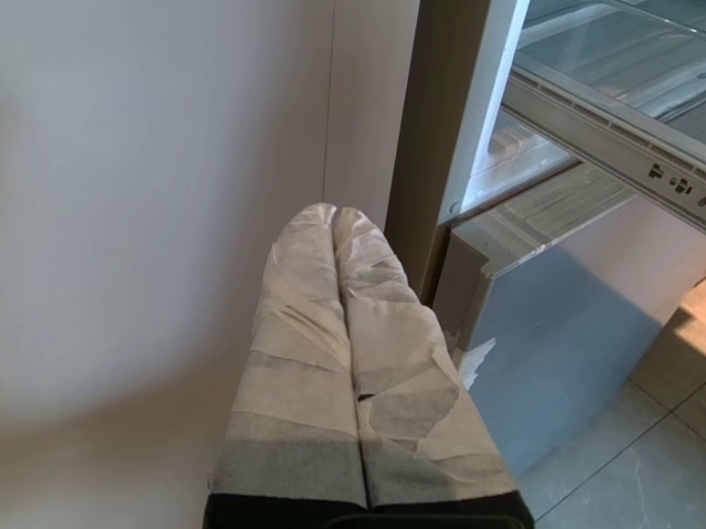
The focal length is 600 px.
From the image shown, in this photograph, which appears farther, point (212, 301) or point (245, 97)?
point (212, 301)

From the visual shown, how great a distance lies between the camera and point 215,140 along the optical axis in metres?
0.321

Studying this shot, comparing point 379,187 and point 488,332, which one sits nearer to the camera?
point 379,187

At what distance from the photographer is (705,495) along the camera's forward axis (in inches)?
47.59

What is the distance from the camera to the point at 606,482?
3.930 ft

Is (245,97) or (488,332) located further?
(488,332)

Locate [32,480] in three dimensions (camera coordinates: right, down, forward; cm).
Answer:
(-22.1, 14.9, 38.4)

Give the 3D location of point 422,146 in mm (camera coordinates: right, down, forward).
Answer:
(52, -91, 468)

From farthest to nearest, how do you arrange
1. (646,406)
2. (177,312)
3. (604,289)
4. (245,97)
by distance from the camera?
(646,406)
(604,289)
(177,312)
(245,97)

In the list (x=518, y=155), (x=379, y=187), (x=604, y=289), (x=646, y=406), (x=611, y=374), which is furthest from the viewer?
(x=646, y=406)

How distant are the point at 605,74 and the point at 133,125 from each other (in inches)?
18.00

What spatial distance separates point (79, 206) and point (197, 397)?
218 mm

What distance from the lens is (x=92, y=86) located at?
0.258 meters

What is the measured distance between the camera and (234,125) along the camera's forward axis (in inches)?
12.76

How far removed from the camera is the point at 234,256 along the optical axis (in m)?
0.387

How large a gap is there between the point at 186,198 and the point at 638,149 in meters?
0.310

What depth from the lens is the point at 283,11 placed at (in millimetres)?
302

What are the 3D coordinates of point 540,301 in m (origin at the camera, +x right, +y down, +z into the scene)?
(0.170, 0.034, 0.575)

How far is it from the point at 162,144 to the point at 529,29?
0.366 m

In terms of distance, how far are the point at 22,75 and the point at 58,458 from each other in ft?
0.894

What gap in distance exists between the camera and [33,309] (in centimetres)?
30.4

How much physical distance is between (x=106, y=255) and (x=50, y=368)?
84 millimetres

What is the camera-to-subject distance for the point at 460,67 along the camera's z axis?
1.358 feet
